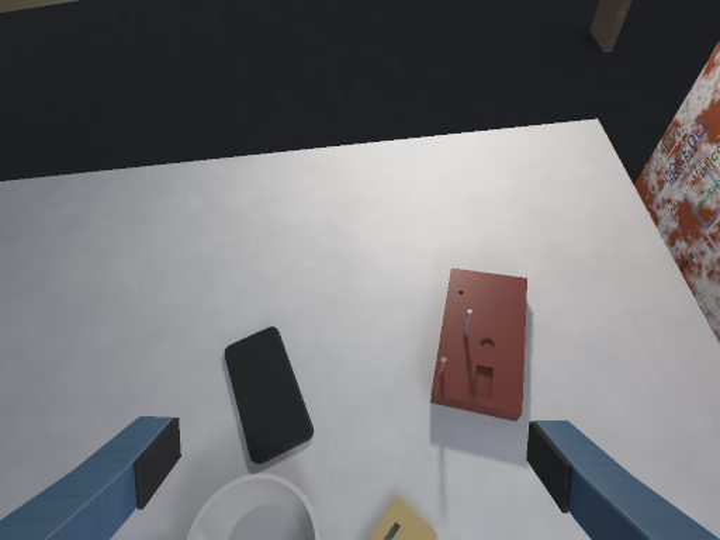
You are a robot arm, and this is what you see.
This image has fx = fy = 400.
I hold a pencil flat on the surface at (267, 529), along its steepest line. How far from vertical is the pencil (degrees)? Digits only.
90

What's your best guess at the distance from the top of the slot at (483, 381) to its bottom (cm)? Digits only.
0.7

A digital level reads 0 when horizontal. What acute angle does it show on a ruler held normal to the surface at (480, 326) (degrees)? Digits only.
90

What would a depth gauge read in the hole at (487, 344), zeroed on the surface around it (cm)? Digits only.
0.4

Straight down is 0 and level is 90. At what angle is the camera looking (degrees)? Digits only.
35

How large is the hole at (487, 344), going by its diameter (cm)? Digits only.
1.5

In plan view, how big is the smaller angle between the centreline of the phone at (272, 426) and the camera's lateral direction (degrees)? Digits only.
66

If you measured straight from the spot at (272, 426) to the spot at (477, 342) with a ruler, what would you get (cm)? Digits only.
24.9

